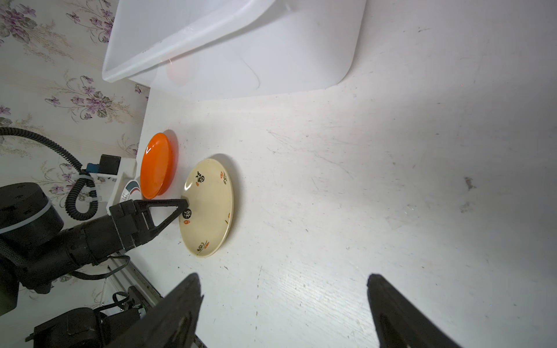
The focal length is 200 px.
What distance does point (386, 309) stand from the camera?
75 mm

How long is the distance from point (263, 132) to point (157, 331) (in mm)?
249

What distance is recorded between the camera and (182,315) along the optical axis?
8.1 cm

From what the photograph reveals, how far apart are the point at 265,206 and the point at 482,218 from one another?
0.213 meters

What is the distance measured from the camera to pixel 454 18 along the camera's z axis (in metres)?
0.175

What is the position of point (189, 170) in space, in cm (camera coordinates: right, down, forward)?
(-18.6, -0.5, 40.3)

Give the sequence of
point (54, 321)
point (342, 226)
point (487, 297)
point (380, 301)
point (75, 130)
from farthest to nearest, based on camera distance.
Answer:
point (75, 130) > point (54, 321) > point (342, 226) > point (487, 297) > point (380, 301)

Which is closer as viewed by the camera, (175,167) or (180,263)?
(180,263)

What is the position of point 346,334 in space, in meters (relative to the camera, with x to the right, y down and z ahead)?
(0.064, 0.147, 0.190)

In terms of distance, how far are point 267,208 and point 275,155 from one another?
0.070m

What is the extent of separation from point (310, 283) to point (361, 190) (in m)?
0.112

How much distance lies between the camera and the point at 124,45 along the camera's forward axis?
13.54 inches

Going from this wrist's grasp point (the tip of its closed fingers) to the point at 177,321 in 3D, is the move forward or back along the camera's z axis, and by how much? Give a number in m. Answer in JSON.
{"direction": "back", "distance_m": 0.018}

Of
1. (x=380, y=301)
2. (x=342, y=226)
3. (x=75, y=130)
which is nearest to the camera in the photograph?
(x=380, y=301)

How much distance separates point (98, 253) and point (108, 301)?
0.437m

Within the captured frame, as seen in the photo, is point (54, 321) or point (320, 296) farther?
point (54, 321)

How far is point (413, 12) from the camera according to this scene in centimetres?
19.5

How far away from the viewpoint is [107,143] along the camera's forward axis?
59.8 cm

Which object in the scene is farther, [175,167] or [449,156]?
[175,167]

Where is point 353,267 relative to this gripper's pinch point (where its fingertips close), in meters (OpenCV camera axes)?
(0.072, 0.037, 0.099)

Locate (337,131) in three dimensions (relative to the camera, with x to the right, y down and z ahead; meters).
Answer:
(0.066, -0.044, 0.225)

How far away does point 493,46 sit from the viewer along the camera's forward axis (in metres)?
0.157

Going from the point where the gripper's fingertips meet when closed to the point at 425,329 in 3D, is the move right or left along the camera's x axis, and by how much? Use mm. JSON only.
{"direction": "right", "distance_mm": 45}

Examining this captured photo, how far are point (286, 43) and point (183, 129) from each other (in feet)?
1.190

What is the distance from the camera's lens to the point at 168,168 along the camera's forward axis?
43.4 cm

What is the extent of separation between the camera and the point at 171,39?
16.9cm

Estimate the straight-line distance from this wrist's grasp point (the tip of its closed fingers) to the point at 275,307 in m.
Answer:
0.178
